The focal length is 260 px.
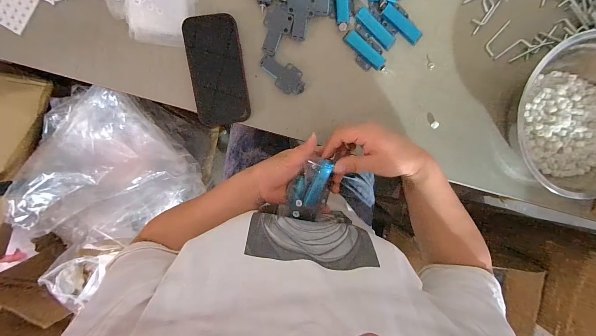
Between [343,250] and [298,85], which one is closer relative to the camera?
[343,250]

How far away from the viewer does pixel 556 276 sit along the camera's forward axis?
541 millimetres

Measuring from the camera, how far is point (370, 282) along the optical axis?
0.277 metres

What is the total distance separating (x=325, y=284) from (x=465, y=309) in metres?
0.168

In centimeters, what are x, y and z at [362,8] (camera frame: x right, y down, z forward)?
(10.5, -25.9, 42.6)

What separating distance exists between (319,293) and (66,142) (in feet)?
2.580

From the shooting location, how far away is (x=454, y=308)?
29.2cm

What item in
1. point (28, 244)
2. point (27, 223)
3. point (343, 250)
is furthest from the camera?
point (28, 244)

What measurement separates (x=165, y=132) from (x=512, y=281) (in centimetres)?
97.5

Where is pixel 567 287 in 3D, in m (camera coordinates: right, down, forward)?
(0.537, 0.237, 0.523)

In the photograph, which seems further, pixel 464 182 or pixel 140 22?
pixel 464 182

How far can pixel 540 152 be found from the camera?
456 mm

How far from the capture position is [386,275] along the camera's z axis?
11.29 inches

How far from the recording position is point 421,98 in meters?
0.456

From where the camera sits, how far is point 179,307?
0.761 ft

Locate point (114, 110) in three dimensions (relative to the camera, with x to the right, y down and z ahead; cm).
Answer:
(-48.5, -15.1, 69.5)

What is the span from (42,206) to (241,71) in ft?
2.144

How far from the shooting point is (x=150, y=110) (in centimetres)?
72.7

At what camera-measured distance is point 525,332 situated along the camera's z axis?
0.589 m

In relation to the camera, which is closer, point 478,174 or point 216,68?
point 216,68

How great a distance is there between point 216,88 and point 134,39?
13.9 centimetres

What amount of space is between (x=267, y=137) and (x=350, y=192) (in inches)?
8.89

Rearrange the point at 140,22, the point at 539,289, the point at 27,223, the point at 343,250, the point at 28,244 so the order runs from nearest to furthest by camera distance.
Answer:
the point at 343,250, the point at 140,22, the point at 539,289, the point at 27,223, the point at 28,244
